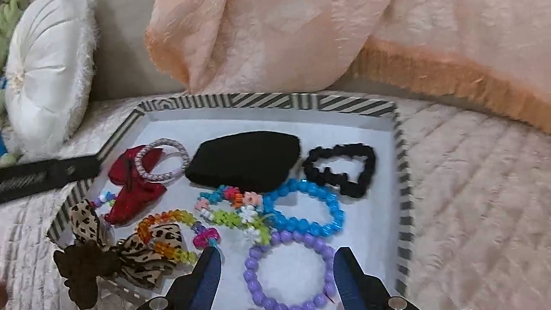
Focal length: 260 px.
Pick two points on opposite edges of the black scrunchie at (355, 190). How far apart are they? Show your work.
Physical size ≈ 6.1 cm
Opposite edges: (308, 154), (372, 176)
Apparent size = √((372 − 308)² + (176 − 154)²) = 68 px
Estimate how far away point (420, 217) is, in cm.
18.9
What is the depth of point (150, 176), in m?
0.251
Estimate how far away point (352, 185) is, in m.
0.207
